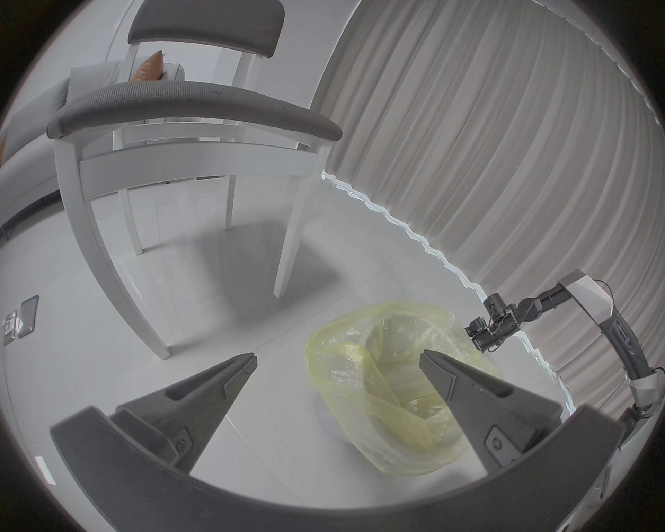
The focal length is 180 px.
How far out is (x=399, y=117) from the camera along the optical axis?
3.775ft

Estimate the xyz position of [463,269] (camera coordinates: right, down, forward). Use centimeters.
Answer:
(99.7, 1.2, 119.6)

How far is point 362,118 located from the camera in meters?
1.273

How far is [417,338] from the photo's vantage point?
0.936 feet

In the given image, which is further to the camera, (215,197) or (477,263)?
(477,263)

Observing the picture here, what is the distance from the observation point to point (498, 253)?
3.129 ft

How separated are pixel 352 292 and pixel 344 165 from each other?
1393 millimetres

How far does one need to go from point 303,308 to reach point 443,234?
3.940 ft

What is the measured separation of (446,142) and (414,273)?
1019 mm

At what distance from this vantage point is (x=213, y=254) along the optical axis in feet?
1.703

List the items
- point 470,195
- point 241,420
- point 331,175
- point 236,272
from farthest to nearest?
point 331,175
point 470,195
point 236,272
point 241,420

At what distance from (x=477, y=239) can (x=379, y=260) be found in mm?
830

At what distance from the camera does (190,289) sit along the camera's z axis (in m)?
0.405

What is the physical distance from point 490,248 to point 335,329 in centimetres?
137.2

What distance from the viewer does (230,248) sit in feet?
1.857

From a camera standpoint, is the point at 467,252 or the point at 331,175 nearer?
the point at 467,252

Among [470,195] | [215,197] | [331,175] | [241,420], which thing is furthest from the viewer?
[331,175]

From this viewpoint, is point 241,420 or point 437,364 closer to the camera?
point 437,364

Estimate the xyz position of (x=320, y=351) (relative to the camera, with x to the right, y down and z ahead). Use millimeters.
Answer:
(-14, 91, 185)

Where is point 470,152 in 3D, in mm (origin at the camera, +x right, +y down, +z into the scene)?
(945, -791, 914)

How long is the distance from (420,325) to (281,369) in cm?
30.8

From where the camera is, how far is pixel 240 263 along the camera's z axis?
1.765ft

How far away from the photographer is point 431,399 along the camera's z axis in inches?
9.48
